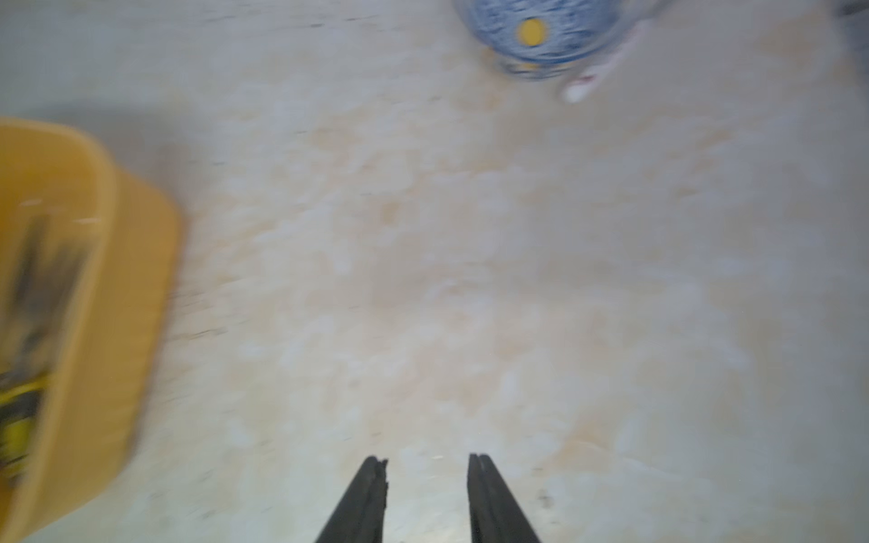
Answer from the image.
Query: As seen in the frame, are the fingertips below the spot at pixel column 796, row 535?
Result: No.
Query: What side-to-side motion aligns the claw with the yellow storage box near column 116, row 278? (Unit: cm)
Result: Left 19.4 centimeters.
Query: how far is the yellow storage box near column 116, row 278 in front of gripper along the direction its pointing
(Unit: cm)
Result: About 10.5 centimeters.
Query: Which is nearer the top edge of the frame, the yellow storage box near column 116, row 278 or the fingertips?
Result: The yellow storage box near column 116, row 278.
